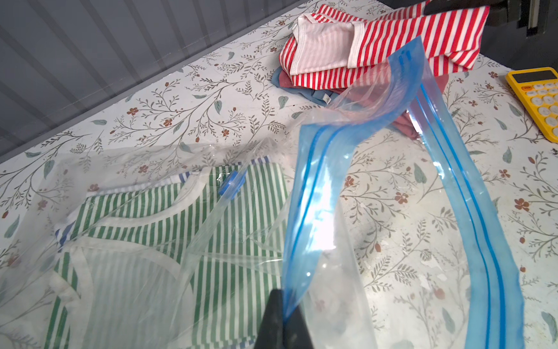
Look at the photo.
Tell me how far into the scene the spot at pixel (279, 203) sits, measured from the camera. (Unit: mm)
Roughly 288 millimetres.
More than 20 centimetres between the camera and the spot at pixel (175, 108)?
Yep
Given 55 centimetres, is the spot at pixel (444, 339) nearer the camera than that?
Yep
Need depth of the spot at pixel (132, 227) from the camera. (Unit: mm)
The spot at pixel (132, 227) sits about 282 millimetres away.
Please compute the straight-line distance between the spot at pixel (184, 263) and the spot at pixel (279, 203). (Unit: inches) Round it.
~5 inches
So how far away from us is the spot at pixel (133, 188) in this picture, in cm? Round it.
31 centimetres or so.
